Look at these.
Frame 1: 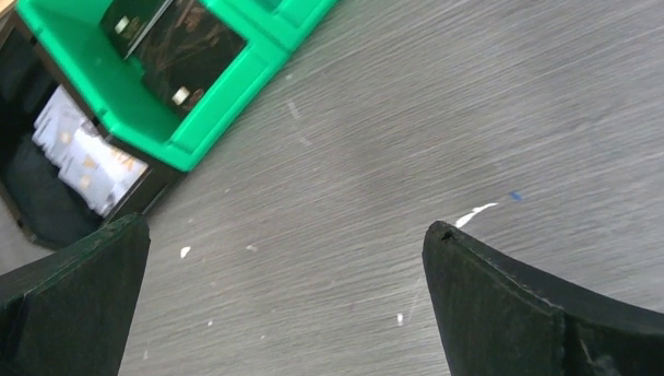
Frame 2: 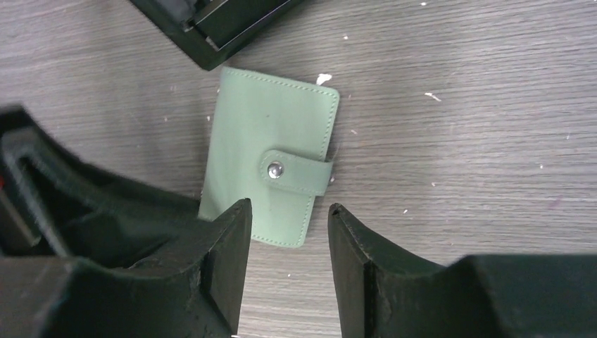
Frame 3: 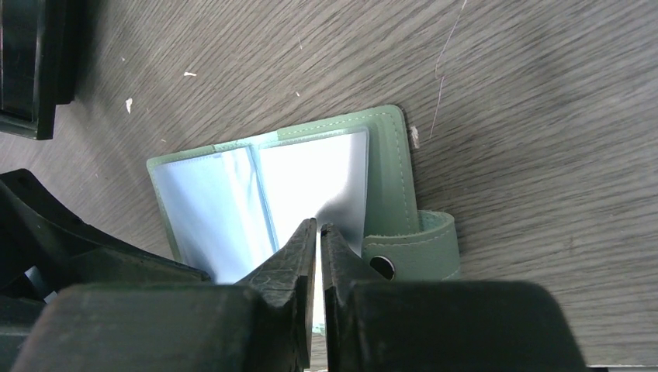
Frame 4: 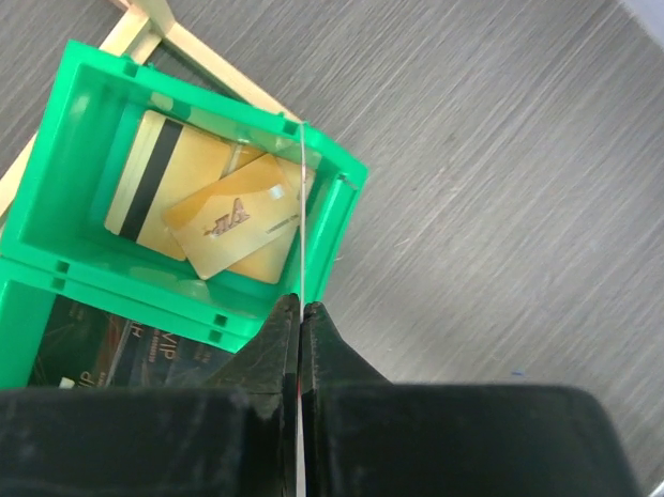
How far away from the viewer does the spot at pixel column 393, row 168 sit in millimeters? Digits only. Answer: 341
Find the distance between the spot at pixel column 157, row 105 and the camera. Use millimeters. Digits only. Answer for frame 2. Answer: 219
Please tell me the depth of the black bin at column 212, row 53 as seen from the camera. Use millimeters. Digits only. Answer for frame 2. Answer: 165
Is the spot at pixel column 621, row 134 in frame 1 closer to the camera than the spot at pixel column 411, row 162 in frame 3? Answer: no
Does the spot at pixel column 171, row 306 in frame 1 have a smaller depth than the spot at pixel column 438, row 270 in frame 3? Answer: no
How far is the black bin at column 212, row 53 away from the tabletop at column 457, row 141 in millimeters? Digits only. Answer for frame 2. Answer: 147
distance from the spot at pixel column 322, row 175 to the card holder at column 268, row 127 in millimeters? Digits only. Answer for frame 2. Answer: 45
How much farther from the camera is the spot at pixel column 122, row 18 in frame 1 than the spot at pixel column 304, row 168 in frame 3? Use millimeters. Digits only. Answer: 234
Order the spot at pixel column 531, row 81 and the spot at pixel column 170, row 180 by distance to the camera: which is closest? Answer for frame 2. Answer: spot at pixel column 531, row 81
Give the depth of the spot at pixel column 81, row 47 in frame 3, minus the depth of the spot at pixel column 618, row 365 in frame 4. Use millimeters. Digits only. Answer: -148
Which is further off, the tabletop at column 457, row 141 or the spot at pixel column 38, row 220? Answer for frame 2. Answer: tabletop at column 457, row 141
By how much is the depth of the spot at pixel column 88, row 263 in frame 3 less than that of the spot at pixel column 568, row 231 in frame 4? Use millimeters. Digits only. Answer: 186
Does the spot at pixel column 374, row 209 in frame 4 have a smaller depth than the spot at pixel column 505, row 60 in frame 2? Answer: no
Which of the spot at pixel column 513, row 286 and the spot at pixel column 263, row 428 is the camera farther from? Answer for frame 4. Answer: spot at pixel column 513, row 286
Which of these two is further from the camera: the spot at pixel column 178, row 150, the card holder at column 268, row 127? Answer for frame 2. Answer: spot at pixel column 178, row 150
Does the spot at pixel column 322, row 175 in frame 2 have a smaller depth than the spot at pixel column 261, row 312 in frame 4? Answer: yes
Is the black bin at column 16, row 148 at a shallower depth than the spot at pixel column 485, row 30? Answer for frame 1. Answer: no
